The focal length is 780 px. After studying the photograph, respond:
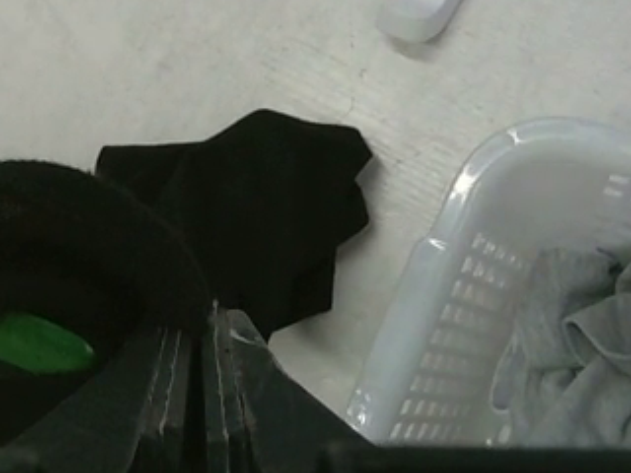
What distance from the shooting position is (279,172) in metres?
0.407

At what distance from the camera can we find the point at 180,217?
1.348 feet

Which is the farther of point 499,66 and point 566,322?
point 499,66

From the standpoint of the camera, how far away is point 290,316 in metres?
0.422

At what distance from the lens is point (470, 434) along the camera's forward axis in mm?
391

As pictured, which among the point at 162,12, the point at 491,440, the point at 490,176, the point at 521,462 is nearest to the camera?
the point at 521,462

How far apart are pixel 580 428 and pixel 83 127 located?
33.2 centimetres

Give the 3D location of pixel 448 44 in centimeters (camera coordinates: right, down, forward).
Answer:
(7.0, -10.3, 42.4)

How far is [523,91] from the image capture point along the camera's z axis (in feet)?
1.347

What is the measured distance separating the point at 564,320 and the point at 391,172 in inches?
4.96

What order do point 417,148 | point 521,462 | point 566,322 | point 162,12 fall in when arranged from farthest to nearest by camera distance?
point 162,12 → point 417,148 → point 566,322 → point 521,462

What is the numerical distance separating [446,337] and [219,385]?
241 mm

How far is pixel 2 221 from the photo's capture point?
11.8cm

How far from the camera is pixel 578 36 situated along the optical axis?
406 millimetres

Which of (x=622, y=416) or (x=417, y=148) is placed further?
(x=417, y=148)

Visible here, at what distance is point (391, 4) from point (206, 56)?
120 mm

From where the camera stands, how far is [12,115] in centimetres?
50.3

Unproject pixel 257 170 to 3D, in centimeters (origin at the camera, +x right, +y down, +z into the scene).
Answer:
(-3.1, -3.5, 41.0)

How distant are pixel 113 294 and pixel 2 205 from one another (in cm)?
2.4

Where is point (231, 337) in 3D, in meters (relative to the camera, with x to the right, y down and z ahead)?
(-0.013, 0.015, 0.118)

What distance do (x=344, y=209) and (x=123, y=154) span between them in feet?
0.481

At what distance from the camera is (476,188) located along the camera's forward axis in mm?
308

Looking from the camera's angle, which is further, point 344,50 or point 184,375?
point 344,50
